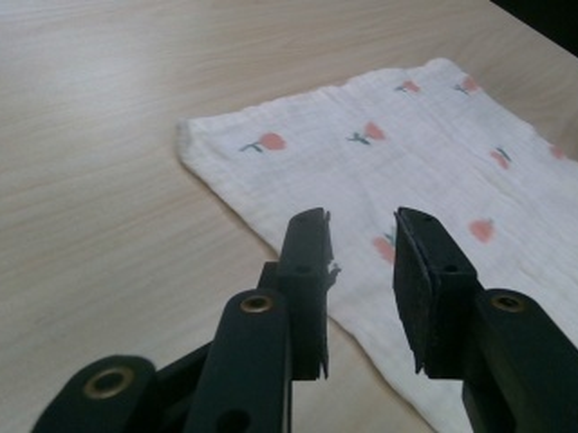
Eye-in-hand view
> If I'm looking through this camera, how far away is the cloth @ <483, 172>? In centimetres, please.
27.7 cm
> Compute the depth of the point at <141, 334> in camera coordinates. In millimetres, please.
162 mm
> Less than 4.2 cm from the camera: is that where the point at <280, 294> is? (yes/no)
no
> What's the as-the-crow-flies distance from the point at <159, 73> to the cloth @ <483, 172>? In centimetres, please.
23.5 cm
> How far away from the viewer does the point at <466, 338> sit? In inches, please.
2.9 in
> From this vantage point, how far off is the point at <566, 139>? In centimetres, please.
33.6 cm
